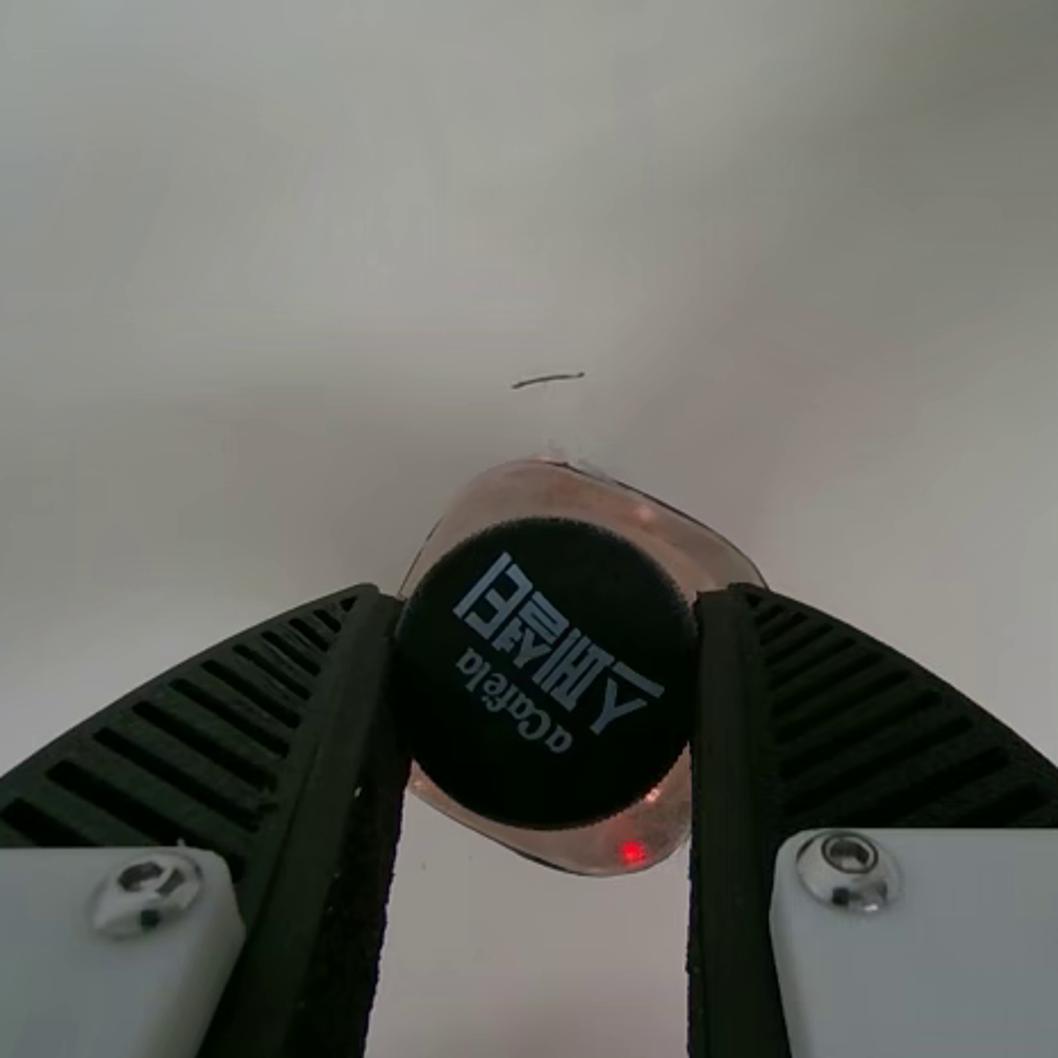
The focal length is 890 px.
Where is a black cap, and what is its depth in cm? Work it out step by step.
Pixel: (547, 638)
Opposite edges: (543, 519), (543, 827)
Apparent span = 827 − 519 = 308 px
Real span ≈ 3.9 cm
Depth = focal length × real span / apparent span = 890 × 3.9 / 308 = 11.3 cm
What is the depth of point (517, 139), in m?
0.288
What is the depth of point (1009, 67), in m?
0.288
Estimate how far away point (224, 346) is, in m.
0.283
